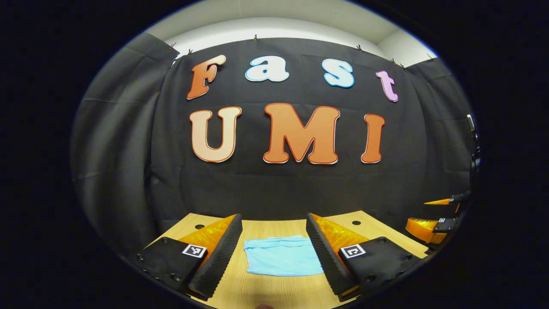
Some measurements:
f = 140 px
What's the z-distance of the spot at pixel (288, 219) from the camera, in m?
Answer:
Its depth is about 0.699 meters.
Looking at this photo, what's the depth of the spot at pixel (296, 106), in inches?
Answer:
Depth: 21.7 inches.
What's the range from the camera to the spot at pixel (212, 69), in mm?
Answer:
Somewhere near 533 millimeters.
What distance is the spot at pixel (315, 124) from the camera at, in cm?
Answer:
55.9 centimeters.
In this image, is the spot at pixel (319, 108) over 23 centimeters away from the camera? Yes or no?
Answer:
yes
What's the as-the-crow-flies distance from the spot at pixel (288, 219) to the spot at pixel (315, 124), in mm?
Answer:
Estimated: 587 millimeters.
